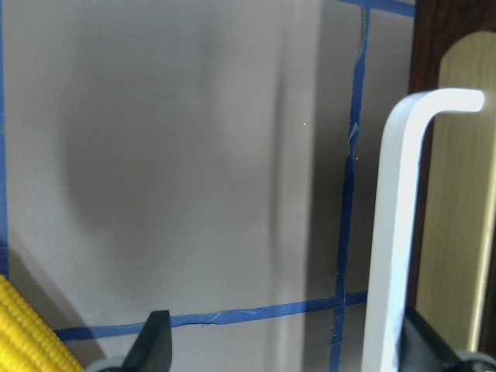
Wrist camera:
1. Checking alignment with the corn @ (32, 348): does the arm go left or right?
left
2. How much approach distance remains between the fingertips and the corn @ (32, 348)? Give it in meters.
0.024
